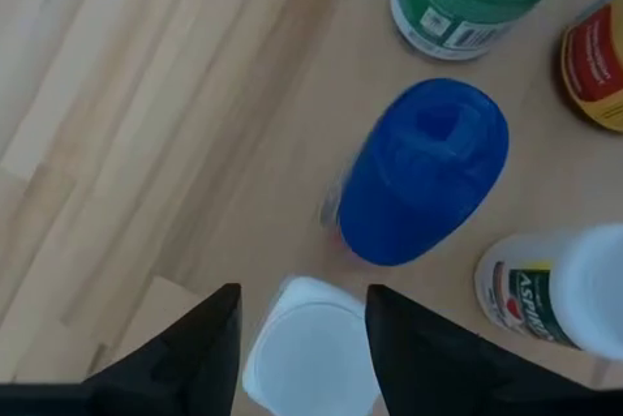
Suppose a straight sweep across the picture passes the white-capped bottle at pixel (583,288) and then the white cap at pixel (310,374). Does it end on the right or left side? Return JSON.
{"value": "left"}
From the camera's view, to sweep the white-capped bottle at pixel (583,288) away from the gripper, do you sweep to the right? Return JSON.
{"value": "yes"}
